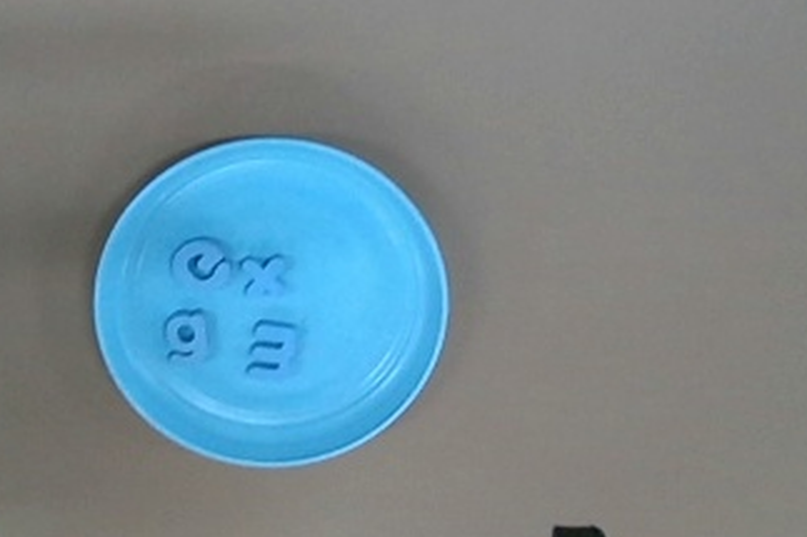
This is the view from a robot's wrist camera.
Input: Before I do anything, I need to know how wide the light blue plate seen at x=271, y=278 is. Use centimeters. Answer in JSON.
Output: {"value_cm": 19.7}
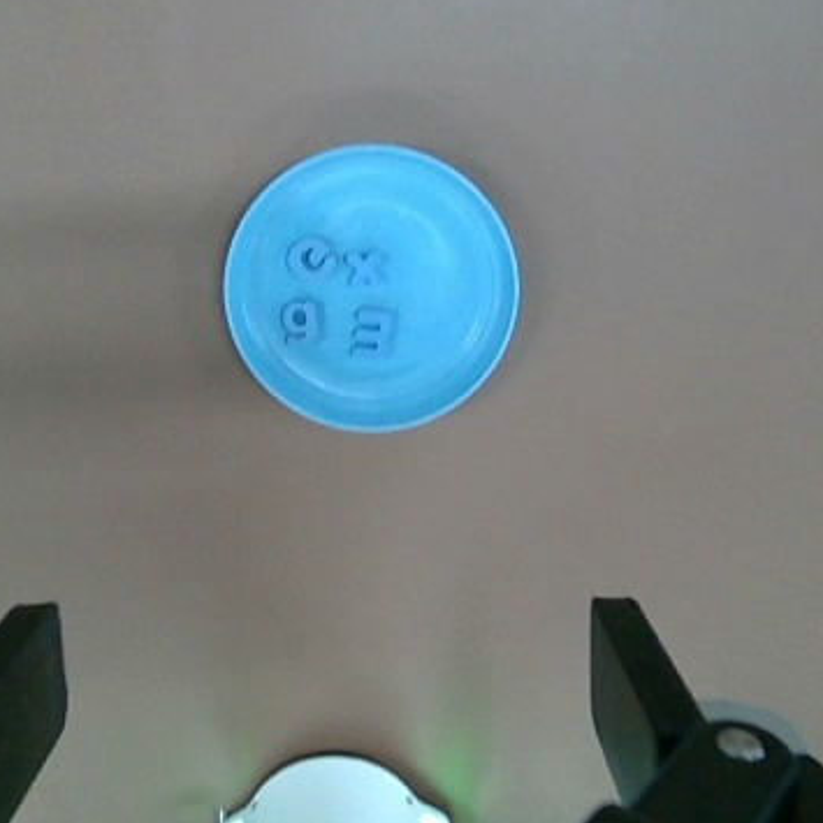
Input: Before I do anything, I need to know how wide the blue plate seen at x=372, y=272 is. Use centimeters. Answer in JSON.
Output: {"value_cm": 19.7}
